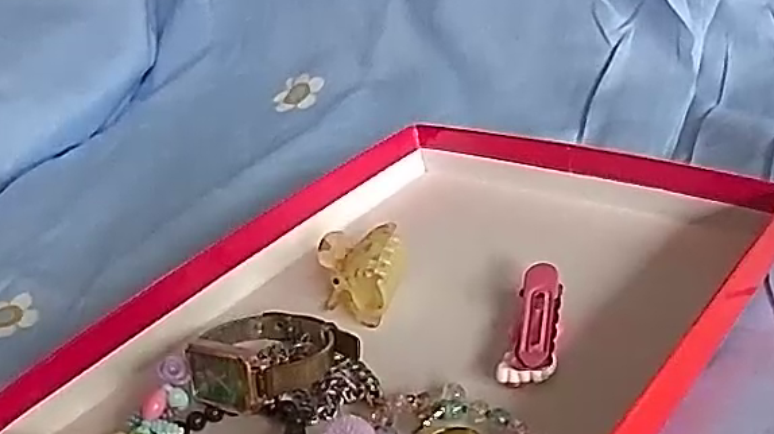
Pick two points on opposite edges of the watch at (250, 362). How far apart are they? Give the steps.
Real span ≈ 6.2 cm
Edges: (190, 387), (338, 327)
Apparent span = √((338 - 190)² + (387 - 327)²) = 160 px
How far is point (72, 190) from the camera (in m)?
0.63
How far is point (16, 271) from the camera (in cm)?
51.1
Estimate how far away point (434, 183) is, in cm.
43.9
